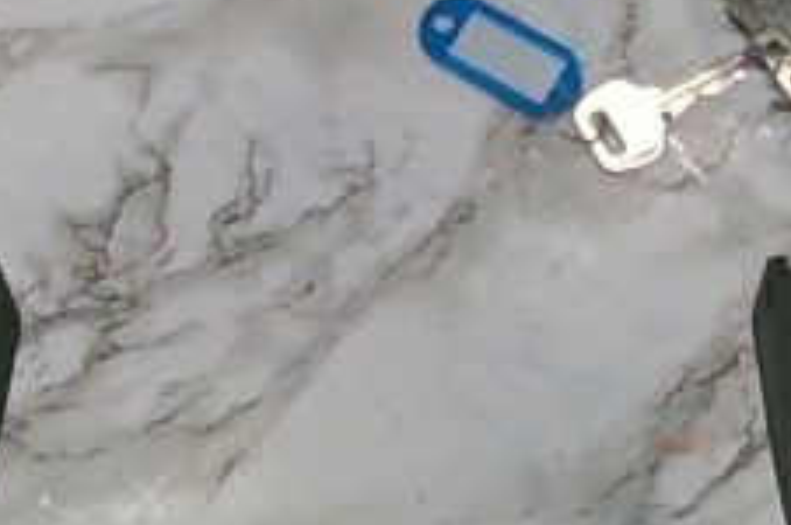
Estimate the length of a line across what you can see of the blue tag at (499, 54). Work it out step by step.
Actual span ~ 4.9 cm
Edge pixels: (424, 13), (578, 97)
Apparent span = sqrt((578 - 424)**2 + (97 - 13)**2) = 175 px
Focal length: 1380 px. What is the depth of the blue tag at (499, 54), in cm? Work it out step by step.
Depth = focal length * actual span / apparent span = 1380 * 4.9 / 175 = 38.6 cm
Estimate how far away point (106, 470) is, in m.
0.340
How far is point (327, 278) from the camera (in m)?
0.360
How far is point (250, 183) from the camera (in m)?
0.367
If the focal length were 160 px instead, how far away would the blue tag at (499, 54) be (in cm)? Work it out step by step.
Depth = focal length * actual span / apparent span = 160 * 4.9 / 175 = 4.5 cm
